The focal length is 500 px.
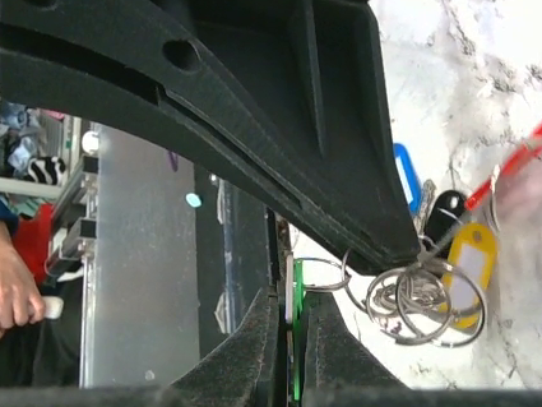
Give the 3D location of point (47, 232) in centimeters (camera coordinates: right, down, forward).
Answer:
(-46.6, 6.3, 109.5)

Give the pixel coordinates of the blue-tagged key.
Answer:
[406,176]

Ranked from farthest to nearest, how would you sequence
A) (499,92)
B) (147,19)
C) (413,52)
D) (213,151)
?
(413,52), (499,92), (213,151), (147,19)

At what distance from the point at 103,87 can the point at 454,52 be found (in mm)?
191

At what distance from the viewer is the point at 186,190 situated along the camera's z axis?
54.3cm

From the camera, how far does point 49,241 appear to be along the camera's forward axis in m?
1.085

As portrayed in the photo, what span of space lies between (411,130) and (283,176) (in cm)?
16.4

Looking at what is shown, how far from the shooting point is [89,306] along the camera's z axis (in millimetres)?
831

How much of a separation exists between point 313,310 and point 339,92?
2.77 inches

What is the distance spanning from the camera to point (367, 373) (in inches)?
3.12

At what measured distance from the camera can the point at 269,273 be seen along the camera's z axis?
1.270 ft

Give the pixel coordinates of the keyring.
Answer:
(421, 295)

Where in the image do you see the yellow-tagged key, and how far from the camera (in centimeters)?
(473,254), 22.0 centimeters

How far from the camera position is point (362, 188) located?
140 mm

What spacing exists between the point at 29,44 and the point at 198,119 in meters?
0.044

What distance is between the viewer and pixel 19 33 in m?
0.133

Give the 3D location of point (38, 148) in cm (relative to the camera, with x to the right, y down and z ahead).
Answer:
(-94.1, -22.0, 215.2)

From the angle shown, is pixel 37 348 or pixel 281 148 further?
pixel 37 348

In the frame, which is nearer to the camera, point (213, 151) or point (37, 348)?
point (213, 151)

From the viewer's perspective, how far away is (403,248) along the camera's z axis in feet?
0.447
